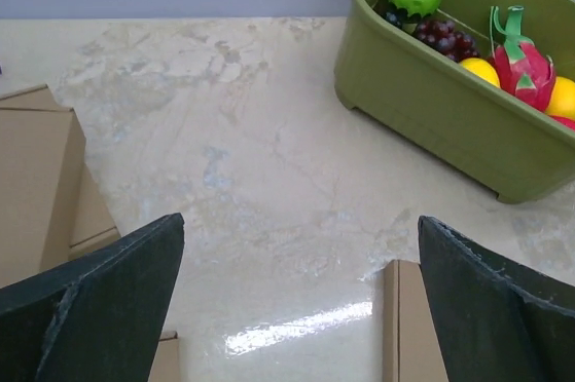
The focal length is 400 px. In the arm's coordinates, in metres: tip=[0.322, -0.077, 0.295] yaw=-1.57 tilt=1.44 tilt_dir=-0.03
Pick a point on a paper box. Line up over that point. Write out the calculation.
Paper box: at (34, 144)
Where the gripper would land: (244, 347)
Offset right in the image ≈ -0.203 m
Offset up in the image ≈ 0.143 m
Image right, in the arm's axes = (cos(yaw), sin(yaw)) = (cos(-1.57), sin(-1.57)) = (0.001, -1.000)
Image up, in the arm's axes = (-sin(yaw), cos(yaw)) = (1.000, 0.001)
Move = offset right × image right + offset up × image up = -0.203 × (0.001, -1.000) + 0.143 × (1.000, 0.001) = (0.143, 0.203) m
Target = tip + move = (0.322, -0.077) + (0.143, 0.203) = (0.465, 0.126) m
Length of the move = √(0.143² + 0.203²) = 0.248 m
Already lined up (within 0.02 m)? 0.248 ≥ 0.02, so no
